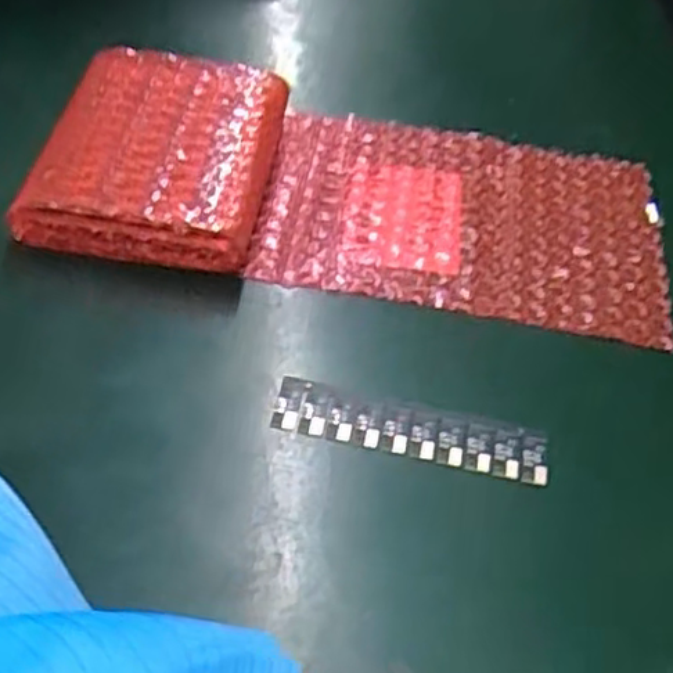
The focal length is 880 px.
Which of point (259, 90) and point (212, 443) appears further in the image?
point (259, 90)

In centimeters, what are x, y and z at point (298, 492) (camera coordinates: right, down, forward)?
(-1.3, 5.4, 29.9)

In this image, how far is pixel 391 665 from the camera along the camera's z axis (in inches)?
10.36

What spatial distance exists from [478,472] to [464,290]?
91 millimetres

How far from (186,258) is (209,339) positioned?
0.124 ft

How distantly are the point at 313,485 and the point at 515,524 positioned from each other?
0.072 metres

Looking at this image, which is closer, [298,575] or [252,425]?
[298,575]

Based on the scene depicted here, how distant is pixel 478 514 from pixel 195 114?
219 mm

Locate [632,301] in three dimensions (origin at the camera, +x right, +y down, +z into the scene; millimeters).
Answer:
(124, -13, 388)

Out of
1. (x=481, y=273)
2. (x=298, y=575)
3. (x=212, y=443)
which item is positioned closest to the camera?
(x=298, y=575)

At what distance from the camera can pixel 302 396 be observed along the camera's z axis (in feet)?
1.074

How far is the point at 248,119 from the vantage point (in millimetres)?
405

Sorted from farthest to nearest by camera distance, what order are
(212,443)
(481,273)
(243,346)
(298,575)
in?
1. (481,273)
2. (243,346)
3. (212,443)
4. (298,575)

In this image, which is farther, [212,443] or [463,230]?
[463,230]

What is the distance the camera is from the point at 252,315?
1.170 feet

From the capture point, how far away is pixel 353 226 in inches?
15.66

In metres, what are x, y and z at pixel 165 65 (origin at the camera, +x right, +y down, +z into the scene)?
(-0.080, -0.124, 0.425)

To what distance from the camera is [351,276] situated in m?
0.377

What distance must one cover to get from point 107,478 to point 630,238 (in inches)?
10.24

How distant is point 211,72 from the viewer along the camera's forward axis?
42.5 cm

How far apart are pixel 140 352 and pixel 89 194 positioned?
7.0 centimetres

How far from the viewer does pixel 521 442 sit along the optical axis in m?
0.326

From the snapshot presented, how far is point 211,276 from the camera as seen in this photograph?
14.47 inches
